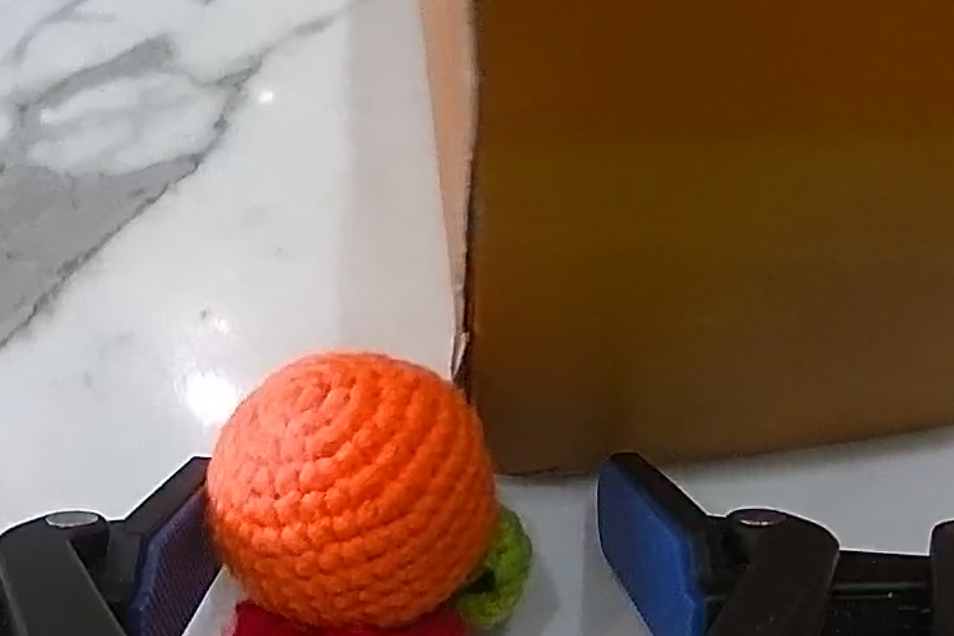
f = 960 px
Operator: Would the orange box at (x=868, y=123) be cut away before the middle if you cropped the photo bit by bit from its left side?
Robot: no
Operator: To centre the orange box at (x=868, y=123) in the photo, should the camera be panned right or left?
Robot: right
